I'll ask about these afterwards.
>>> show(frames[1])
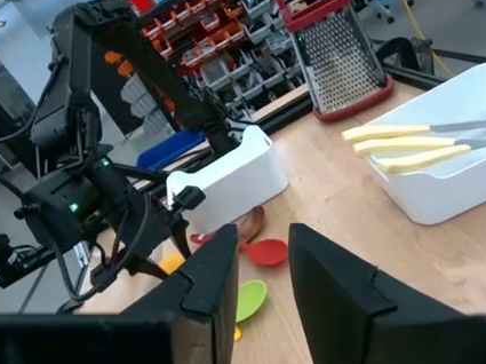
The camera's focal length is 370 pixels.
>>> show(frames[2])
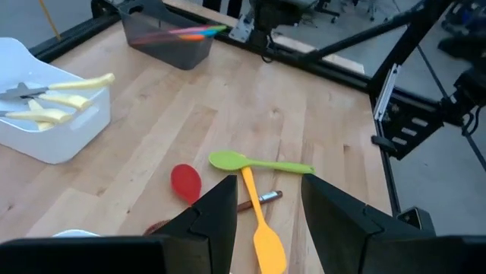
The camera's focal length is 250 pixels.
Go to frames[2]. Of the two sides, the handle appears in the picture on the left.
